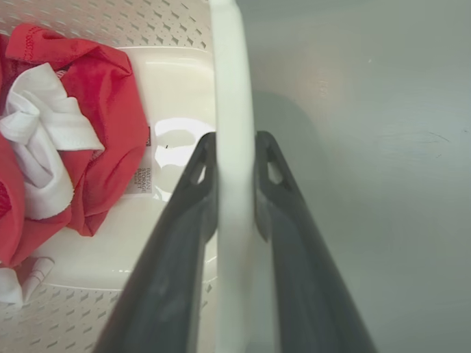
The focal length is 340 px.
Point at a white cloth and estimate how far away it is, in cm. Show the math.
Location: (44, 126)
Endpoints: (28, 69), (70, 200)
Size in pixels = sqrt((70 - 28)**2 + (200 - 69)**2) = 138 px
Real size ~ 8.4 cm
Depth = focal length * real size / size in pixels = 340 * 8.4 / 138 = 20.7 cm
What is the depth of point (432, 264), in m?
0.310
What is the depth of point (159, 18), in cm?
21.0
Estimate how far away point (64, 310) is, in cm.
21.9
